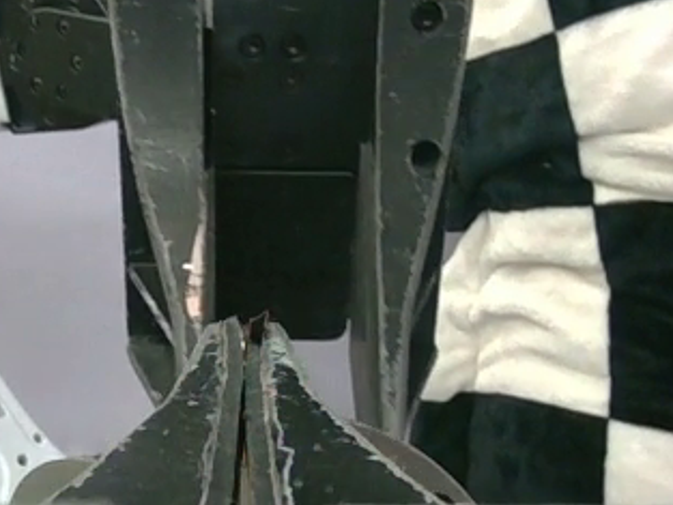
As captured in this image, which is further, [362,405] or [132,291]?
[132,291]

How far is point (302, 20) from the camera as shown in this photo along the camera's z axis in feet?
0.725

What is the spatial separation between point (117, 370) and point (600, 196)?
0.442 meters

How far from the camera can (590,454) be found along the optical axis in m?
0.606

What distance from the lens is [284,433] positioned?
0.319 feet

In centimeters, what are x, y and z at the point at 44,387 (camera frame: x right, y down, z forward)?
(-26.0, 12.0, 80.6)

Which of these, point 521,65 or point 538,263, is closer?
point 521,65

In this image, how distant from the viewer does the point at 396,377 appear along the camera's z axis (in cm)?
19.5

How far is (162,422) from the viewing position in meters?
0.100

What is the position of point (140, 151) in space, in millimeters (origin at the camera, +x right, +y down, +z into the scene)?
(-45, -23, 208)

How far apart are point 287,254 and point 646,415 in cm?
40.8

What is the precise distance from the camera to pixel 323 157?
236 mm

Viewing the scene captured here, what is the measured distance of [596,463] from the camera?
1.982 feet

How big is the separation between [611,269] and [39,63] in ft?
1.255

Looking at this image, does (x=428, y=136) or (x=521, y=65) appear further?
(x=521, y=65)

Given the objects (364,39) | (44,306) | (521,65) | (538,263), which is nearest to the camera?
(364,39)

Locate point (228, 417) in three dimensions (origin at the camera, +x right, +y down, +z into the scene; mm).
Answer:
(-12, 18, 103)

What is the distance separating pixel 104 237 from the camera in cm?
76.8

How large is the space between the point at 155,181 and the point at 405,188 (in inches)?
2.22

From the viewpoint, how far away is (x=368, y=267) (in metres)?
0.210

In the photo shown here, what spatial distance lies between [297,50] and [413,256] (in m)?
0.059

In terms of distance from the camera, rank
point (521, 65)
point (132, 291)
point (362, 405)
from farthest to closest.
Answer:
point (521, 65)
point (132, 291)
point (362, 405)
